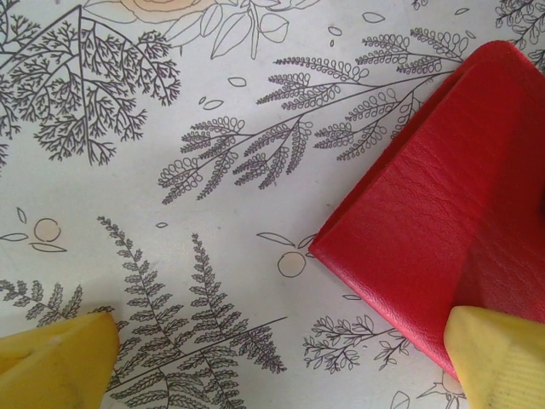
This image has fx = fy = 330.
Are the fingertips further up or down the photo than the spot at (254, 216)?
In the photo, the fingertips appear further down.
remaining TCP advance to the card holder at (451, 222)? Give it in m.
Looks like 0.010 m.
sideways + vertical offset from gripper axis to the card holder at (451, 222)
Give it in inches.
The gripper should go 1.8 in right and 1.1 in up.
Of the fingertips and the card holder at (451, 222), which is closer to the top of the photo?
The card holder at (451, 222) is nearer the top of the photo than the fingertips.
